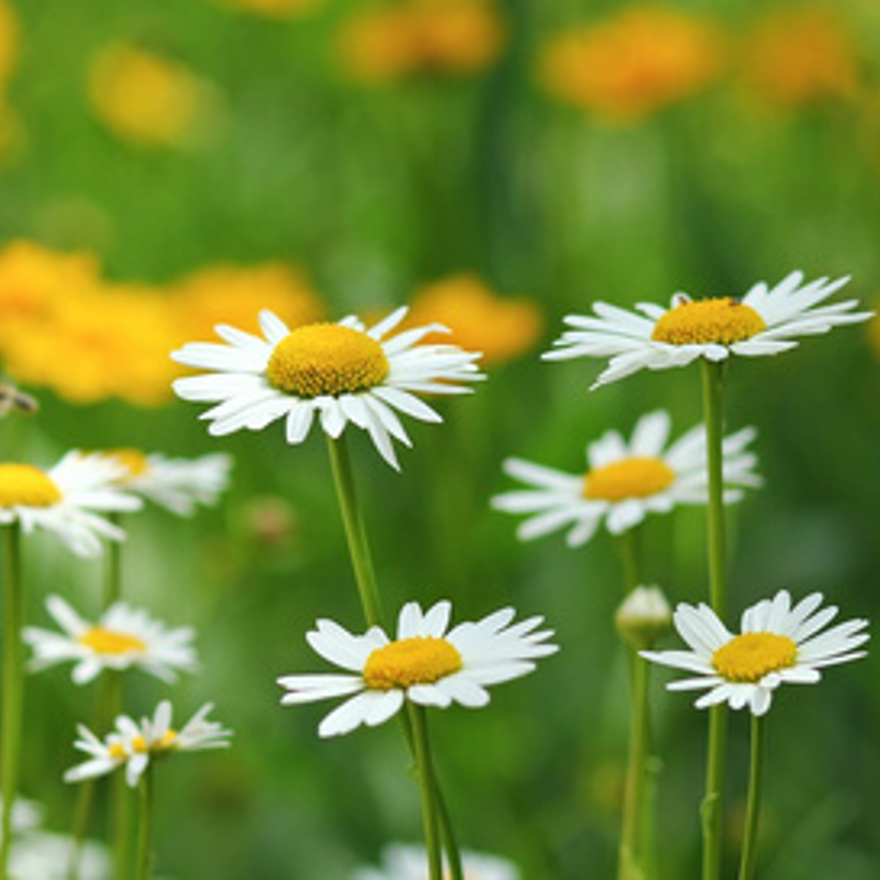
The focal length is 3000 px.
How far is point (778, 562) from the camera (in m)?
0.859
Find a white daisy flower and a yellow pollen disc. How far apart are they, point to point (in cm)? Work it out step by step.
White daisy flower: pixel (704, 327), depth ≈ 44.9 cm
Yellow pollen disc: pixel (327, 362), depth ≈ 45.6 cm
Gap across the image ≈ 5.7 cm
Depth gap = 45.6 − 44.9 = 0.7 cm
Total distance = √(gap across the image² + depth gap²) = √(5.7² + 0.7²) = 5.7 cm
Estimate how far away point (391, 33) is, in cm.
99.6
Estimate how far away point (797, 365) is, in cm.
93.9
